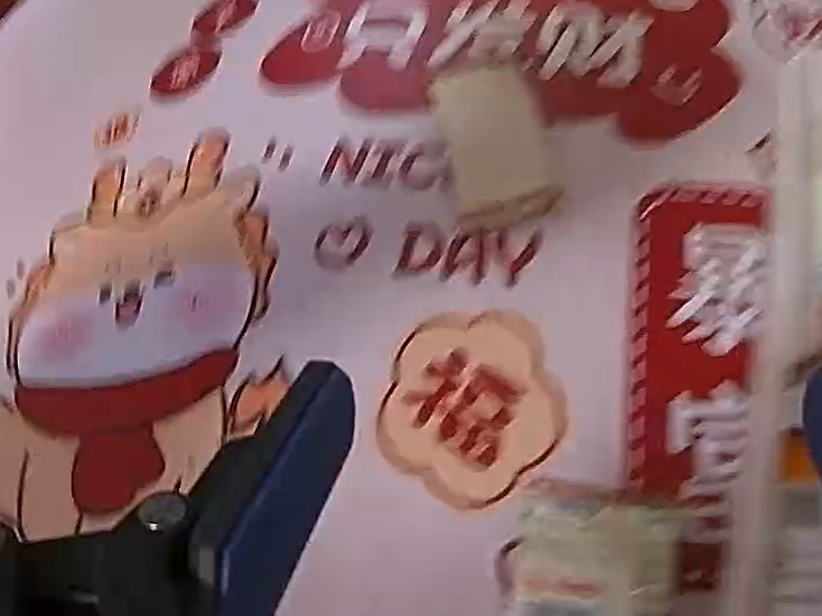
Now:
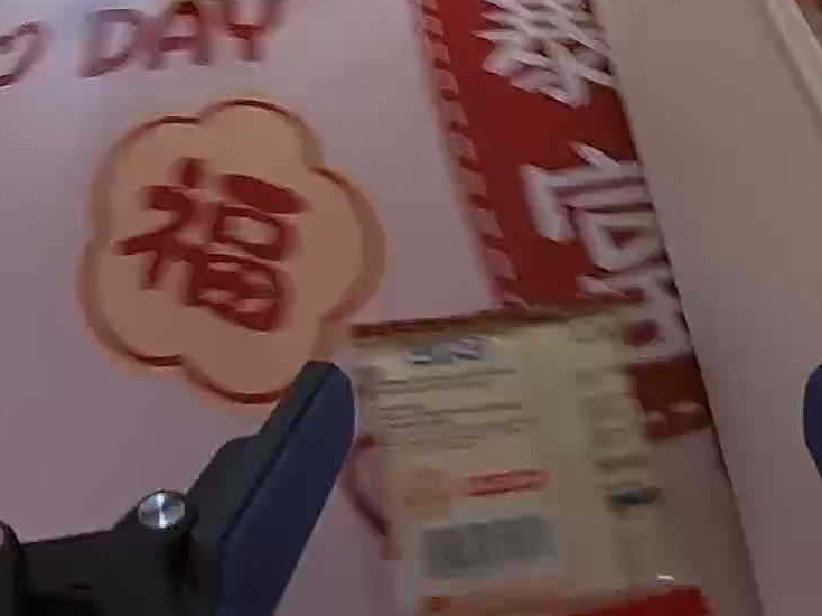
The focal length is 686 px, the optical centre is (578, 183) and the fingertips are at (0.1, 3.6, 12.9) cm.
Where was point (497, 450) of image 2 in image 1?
[582, 569]
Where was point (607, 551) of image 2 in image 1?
out of view
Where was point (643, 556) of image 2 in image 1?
out of view
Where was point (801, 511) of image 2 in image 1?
out of view
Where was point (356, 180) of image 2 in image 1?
[560, 384]
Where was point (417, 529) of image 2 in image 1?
[523, 599]
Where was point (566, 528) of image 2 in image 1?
out of view
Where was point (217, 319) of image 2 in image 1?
[454, 454]
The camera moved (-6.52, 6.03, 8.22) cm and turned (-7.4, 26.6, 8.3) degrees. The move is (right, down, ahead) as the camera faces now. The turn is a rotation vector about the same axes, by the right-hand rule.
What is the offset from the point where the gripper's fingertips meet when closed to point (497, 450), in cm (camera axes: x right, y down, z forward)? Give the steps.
Same point in image 1: (582, 569)
Lens distortion: too large to triangulate
Depth by eye ≈ 13.1 cm
Right of the camera ≈ -1.6 cm
Down from the camera ≈ 5.4 cm
From the fingertips = (right, down, depth) − fingertips = (-1.6, 5.4, 13.1) − (0.1, 3.6, 12.9) = (-1.7, 1.8, 0.2) cm
Between the fingers? maybe
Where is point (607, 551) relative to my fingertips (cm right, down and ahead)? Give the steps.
Same point in image 1: out of view, so can't triangulate
Depth by eye ≈ 12.5 cm
Right of the camera ≈ 0.6 cm
Down from the camera ≈ 7.5 cm
From the fingertips = (right, down, depth) − fingertips = (0.6, 7.5, 12.5) − (0.1, 3.6, 12.9) = (0.5, 3.9, -0.4) cm
Between the fingers? no
